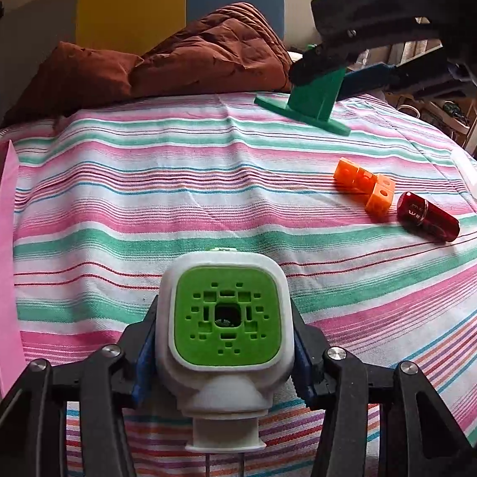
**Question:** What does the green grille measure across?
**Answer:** 36 mm.

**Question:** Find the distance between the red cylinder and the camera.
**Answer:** 179 mm.

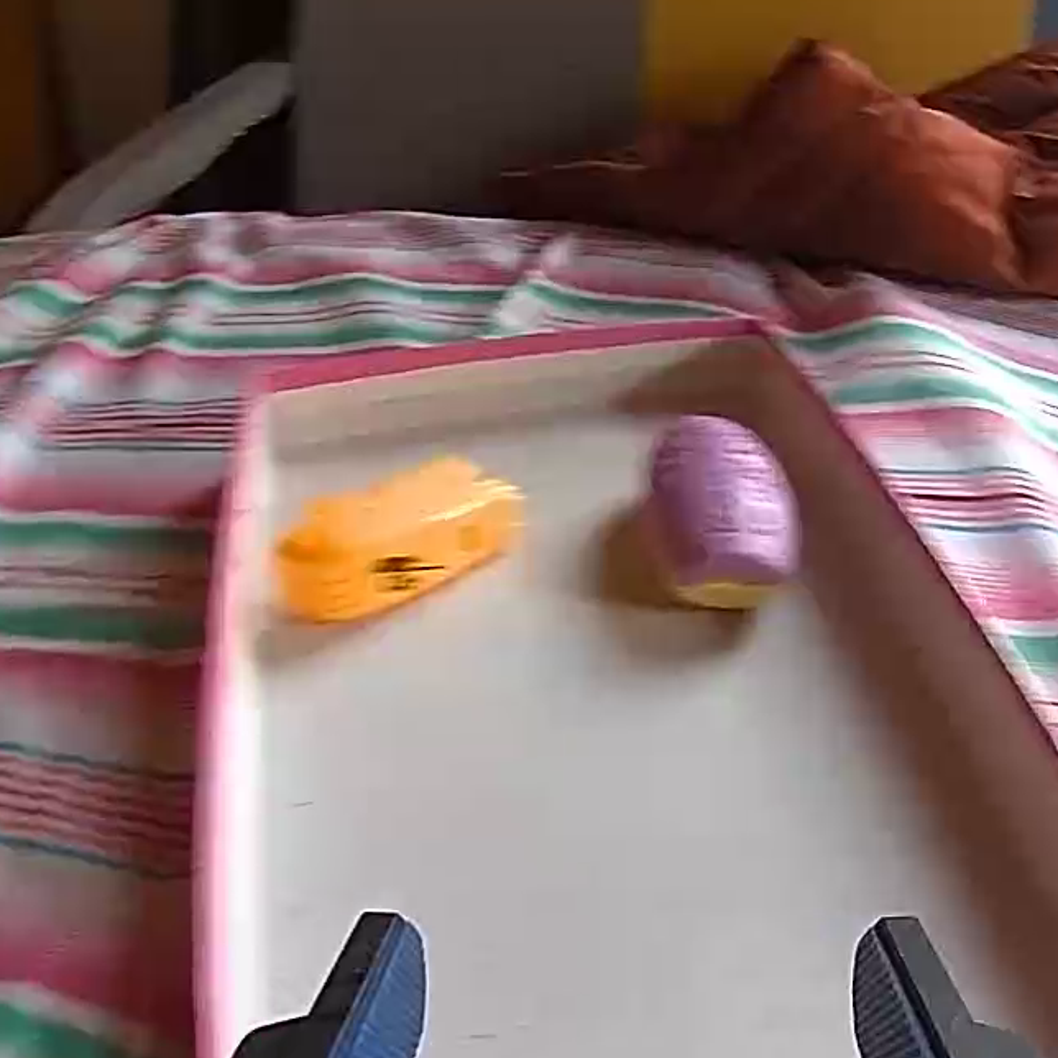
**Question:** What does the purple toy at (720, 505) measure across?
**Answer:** 44 mm.

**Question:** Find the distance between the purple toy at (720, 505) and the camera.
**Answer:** 279 mm.

